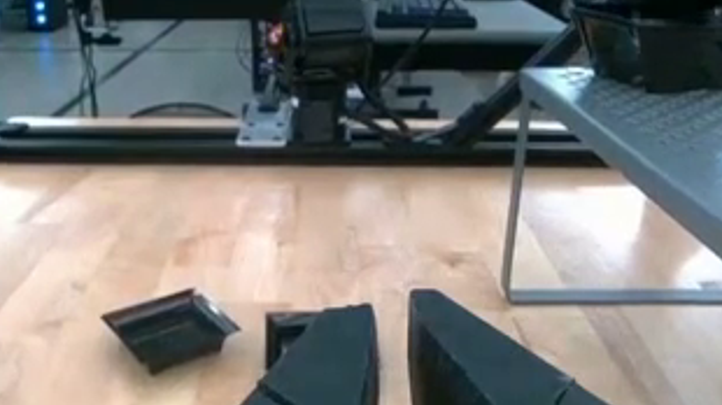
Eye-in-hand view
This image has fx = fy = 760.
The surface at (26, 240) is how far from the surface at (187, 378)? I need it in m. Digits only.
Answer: 0.257
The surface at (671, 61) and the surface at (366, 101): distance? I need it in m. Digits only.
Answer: 0.435
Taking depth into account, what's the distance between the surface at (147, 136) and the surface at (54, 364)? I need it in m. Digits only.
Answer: 0.436
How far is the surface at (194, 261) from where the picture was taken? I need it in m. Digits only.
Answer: 0.562
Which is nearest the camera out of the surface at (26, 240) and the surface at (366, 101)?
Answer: surface at (26, 240)
